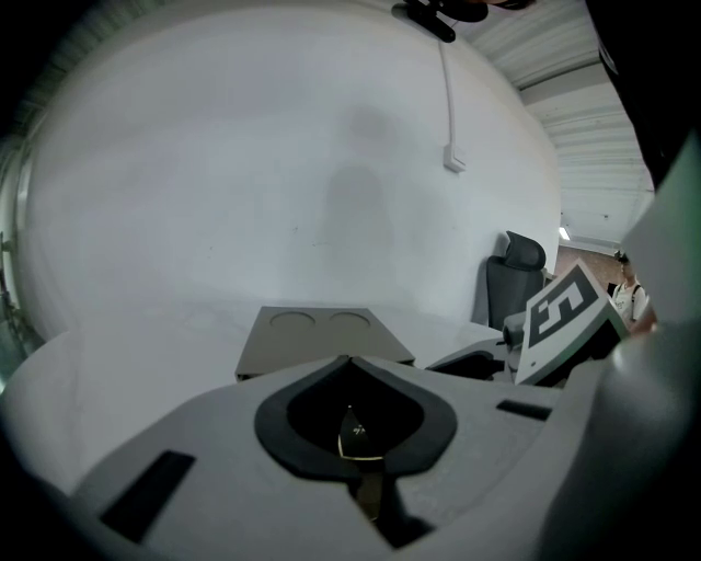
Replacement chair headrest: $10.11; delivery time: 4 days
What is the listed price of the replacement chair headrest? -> $10.11
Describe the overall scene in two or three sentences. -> A wide-angle view looks past a pale gripper toward a white table with a flat grey box-like object on it. Behind the table is a plain white wall. On the right are a dark office chair and, farther back, a person in a light top.
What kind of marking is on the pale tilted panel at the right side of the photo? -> A blocky black-and-white square marker
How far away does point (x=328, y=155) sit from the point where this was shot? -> Along the camera's viewing axis, point (x=328, y=155) is 0.410 m out.
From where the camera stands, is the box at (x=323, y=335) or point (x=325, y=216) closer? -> In the depth comparison of the box at (x=323, y=335) and point (x=325, y=216), the closer one is the box at (x=323, y=335).
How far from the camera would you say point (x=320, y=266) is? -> Seen from the camera, point (x=320, y=266) lies at a depth of 0.479 m.
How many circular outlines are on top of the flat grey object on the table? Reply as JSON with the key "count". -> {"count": 2}
